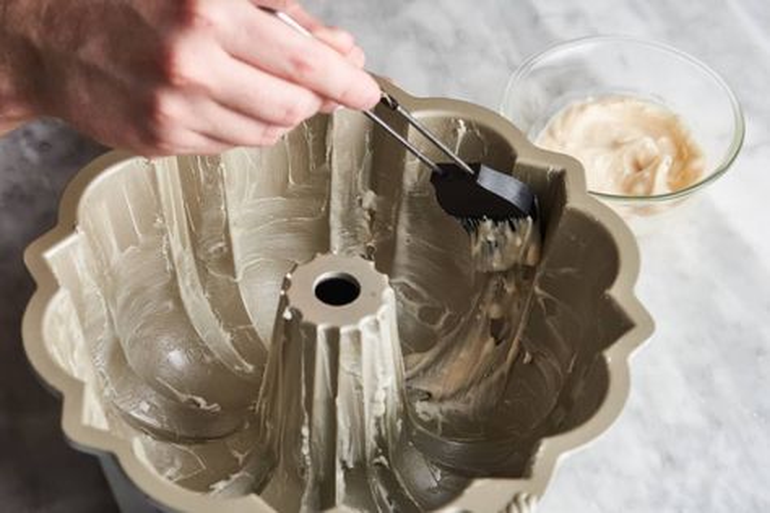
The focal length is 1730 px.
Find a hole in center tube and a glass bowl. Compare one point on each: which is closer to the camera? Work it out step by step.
Hole in center tube: at (337, 289), depth ≈ 67.1 cm
Glass bowl: at (634, 81), depth ≈ 83.9 cm
Comparison: 67.1 < 83.9
Closer: hole in center tube
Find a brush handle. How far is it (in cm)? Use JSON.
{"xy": [393, 107], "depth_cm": 68.5}
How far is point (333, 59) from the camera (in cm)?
60.7
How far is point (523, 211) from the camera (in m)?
0.691
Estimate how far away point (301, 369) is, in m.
0.669
